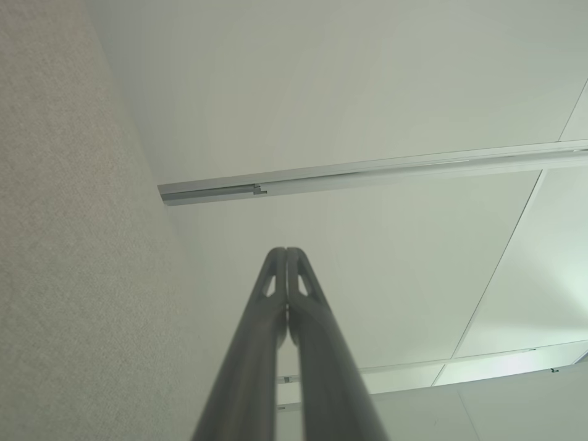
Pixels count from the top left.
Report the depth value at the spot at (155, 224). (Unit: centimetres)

Roughly 38.1 centimetres.

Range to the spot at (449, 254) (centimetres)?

It's about 91.9 centimetres away.

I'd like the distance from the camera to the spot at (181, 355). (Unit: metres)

The depth is 0.402 metres.

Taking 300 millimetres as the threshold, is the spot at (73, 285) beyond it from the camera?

No

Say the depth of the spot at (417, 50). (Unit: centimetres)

59.4 centimetres or so.

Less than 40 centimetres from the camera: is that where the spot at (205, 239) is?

No

